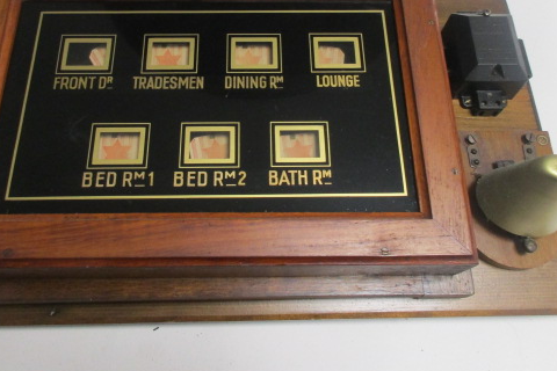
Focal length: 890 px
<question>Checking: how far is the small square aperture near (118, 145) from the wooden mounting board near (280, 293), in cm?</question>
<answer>13.9</answer>
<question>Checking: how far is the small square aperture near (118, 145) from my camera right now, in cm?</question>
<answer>56.6</answer>
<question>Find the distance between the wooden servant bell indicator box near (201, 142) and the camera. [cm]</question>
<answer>56.7</answer>
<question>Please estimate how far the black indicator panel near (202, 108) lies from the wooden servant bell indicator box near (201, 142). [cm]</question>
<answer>2.4</answer>
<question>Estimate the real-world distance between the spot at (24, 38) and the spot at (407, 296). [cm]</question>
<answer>30.4</answer>
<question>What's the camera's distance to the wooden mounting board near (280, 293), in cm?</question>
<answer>55.8</answer>
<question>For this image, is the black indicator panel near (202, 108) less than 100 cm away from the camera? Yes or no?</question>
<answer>yes</answer>
